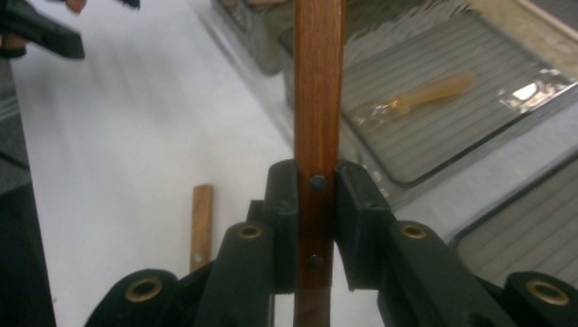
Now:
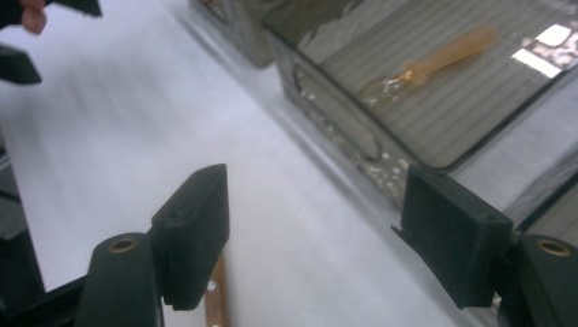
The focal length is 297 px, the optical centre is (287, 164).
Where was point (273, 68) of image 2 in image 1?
[279, 77]
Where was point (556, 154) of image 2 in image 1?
[504, 190]
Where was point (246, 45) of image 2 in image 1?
[259, 53]
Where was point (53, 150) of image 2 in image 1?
[66, 117]
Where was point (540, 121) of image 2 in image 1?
[496, 161]
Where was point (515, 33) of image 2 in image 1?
[489, 83]
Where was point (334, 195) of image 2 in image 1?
hidden
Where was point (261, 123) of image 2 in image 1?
[261, 124]
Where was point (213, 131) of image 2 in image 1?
[217, 124]
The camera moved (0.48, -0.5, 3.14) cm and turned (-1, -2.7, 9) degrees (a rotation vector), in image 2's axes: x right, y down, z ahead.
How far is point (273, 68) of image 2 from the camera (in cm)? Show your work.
In image 1: (279, 77)
Lens distortion: small
Corrected for the turn = (279, 77) rotated by (1, 2.7, -9) degrees = (279, 73)
Disparity in x = 279 − 273 = 6 px, too small to triangulate
Depth ≈ 28.0 cm
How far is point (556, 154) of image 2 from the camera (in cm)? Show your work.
In image 1: (504, 190)
Lens distortion: small
Corrected for the turn = (504, 190) rotated by (1, 2.7, -9) degrees = (527, 149)
Disparity in x = 527 − 556 = -29 px
Pixels from centre = 527 − 287 = 240 px
Depth = (focal length × move right − pixels from centre × move ahead) / disparity = (297 × 0.48 − 240 × 3.14) / (-29) = (142.56 − 753.6) / (-29) = -611.04 / (-29) = 21.1 cm
